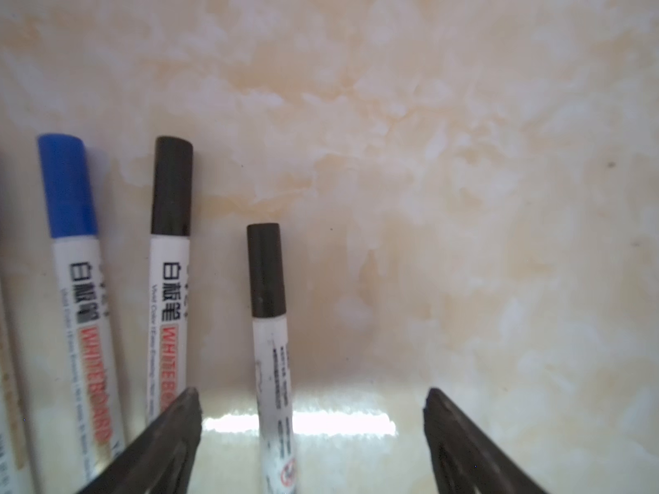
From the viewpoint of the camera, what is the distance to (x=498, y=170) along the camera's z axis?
0.135m

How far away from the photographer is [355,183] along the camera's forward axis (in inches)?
4.83

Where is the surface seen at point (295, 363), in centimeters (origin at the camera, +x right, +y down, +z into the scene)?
(-1.5, 4.7, 12.0)

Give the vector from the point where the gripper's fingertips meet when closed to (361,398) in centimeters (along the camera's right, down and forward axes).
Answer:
(2.1, 1.3, 3.1)

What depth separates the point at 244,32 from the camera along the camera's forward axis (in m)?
0.113

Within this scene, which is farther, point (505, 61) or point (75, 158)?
point (505, 61)

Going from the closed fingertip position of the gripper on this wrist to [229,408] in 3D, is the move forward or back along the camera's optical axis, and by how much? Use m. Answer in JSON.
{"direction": "forward", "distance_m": 0.021}

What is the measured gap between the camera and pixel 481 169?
13.3 centimetres

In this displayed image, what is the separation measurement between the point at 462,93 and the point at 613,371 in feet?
0.486

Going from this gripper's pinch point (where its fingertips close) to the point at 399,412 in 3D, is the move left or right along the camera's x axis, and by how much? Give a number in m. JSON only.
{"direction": "right", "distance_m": 0.039}

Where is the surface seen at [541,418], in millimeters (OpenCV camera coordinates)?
(102, 78, 142)

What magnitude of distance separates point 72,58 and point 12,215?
63 mm

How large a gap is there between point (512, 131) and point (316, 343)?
129 millimetres

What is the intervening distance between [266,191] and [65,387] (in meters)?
0.110

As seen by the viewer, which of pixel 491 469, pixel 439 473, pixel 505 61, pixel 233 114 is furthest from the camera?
pixel 505 61

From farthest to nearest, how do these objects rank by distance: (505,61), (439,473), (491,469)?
(505,61) > (439,473) > (491,469)

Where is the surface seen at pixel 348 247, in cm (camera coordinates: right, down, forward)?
(0.8, 0.0, 12.3)

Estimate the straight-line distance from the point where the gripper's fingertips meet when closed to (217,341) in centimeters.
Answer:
4.6

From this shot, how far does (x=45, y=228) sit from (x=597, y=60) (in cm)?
25.6

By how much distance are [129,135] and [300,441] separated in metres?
0.140

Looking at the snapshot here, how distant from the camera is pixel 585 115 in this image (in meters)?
0.142

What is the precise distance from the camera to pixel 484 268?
0.441 ft

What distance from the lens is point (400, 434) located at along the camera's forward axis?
12.9 cm

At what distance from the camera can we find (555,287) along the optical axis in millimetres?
141

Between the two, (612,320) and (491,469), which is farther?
(612,320)

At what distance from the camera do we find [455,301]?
132 millimetres

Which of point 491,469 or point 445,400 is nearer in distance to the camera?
point 491,469
